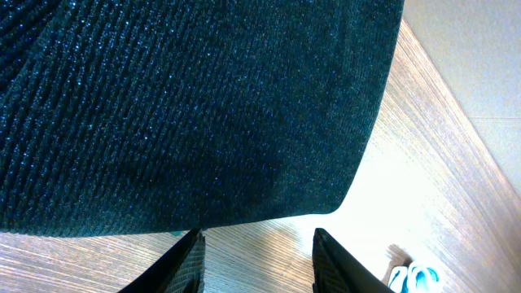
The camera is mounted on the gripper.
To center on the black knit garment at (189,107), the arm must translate left.
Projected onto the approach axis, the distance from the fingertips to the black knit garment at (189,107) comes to 2.9 cm.
